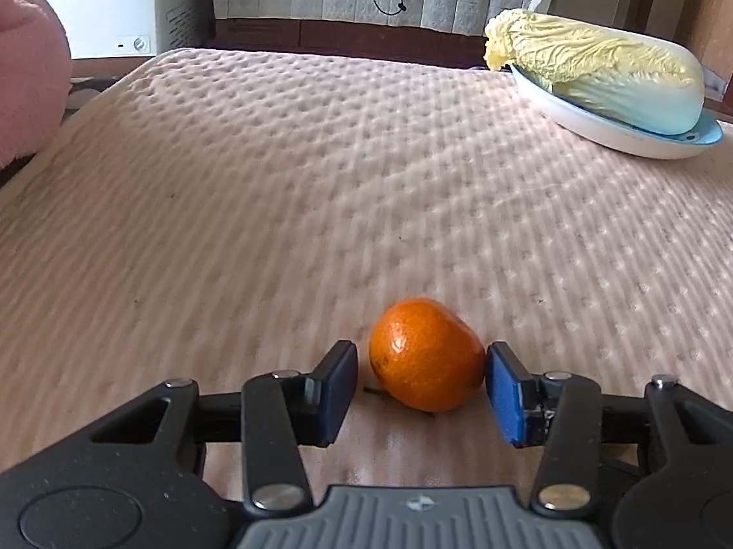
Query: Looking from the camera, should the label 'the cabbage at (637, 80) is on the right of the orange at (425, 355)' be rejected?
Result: no
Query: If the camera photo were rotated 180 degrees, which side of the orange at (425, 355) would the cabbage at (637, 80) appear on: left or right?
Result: left
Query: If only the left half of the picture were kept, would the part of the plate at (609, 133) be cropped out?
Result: yes
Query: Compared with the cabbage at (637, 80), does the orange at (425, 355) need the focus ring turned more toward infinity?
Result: no
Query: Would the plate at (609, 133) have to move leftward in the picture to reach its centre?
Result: yes
